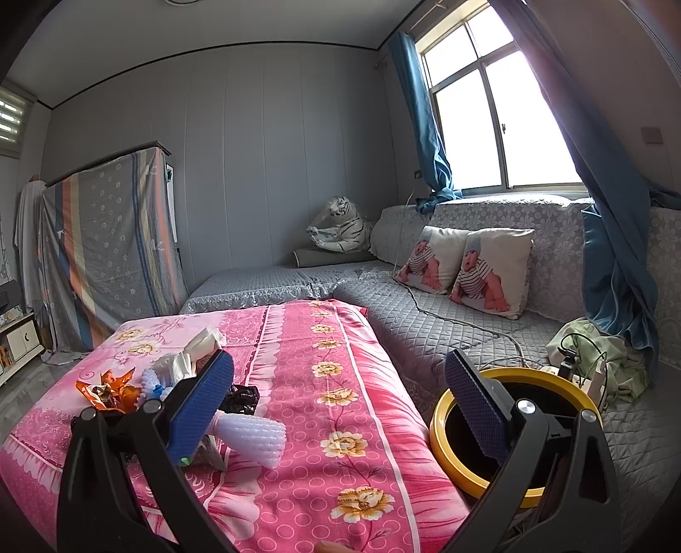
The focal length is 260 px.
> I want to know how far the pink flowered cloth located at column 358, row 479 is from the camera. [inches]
Roughly 8 inches.
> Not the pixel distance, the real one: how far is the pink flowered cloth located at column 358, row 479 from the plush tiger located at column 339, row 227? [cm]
roughly 222 centimeters
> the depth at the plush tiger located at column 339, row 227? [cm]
Close to 232 centimeters.
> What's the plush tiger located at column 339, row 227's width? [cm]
Probably around 52 centimeters.
